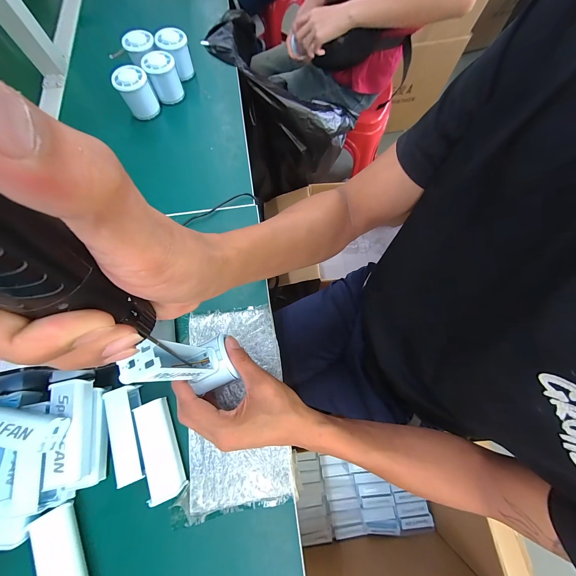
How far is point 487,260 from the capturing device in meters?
0.213

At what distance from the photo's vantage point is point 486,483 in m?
0.263

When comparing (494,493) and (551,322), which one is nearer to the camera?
(551,322)

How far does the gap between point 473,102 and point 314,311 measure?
0.344m

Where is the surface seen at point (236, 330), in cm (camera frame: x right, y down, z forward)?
(-7.2, 6.0, 33.9)

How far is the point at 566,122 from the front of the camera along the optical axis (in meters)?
0.157

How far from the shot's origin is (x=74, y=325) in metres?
0.090

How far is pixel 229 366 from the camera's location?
0.272m

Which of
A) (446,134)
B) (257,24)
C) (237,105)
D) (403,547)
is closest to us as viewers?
(446,134)

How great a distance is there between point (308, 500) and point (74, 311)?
3.338 ft

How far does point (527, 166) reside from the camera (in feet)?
0.579

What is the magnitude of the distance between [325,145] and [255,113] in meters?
0.232

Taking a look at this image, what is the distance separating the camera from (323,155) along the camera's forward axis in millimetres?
760

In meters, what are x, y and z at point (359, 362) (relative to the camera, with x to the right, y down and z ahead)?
(0.132, 0.138, 0.451)

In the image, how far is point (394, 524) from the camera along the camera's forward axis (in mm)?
764

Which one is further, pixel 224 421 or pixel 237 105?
pixel 237 105

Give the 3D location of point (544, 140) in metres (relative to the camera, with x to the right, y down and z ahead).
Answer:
(0.175, -0.101, 0.166)

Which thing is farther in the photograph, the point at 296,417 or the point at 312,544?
the point at 312,544

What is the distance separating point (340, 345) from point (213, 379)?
0.827ft

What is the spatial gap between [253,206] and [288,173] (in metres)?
0.476

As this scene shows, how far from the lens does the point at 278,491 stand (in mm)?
280

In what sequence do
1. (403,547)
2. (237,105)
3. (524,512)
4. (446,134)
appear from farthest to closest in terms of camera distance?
1. (403,547)
2. (237,105)
3. (524,512)
4. (446,134)

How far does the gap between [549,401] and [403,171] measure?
8.99 inches
